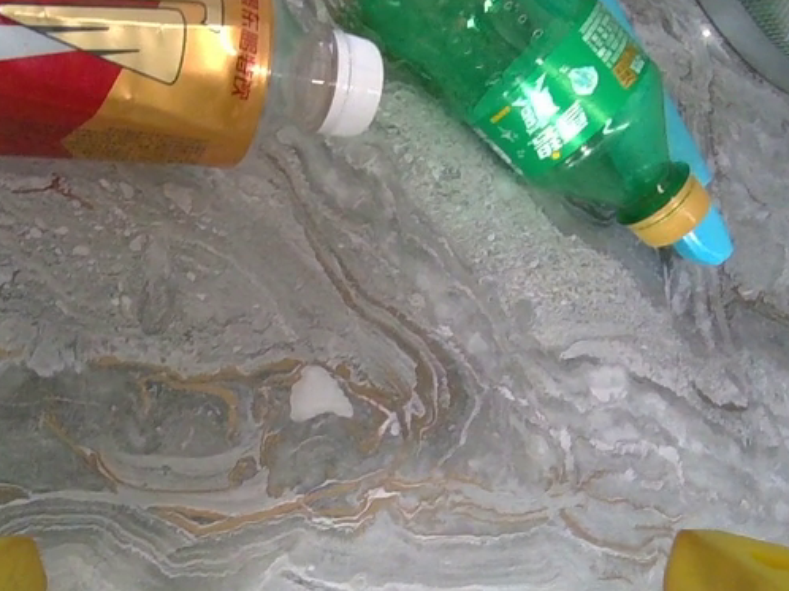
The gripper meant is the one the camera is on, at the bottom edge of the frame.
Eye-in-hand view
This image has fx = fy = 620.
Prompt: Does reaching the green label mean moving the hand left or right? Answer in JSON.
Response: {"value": "right"}

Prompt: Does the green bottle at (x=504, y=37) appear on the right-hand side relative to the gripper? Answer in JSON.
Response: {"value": true}

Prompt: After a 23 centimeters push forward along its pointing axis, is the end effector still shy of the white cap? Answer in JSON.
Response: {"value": false}

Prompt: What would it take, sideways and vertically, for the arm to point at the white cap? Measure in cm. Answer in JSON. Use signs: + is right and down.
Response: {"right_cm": 0.3, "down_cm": -6.5}

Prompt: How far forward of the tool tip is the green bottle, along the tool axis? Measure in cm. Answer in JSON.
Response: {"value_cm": 16.4}

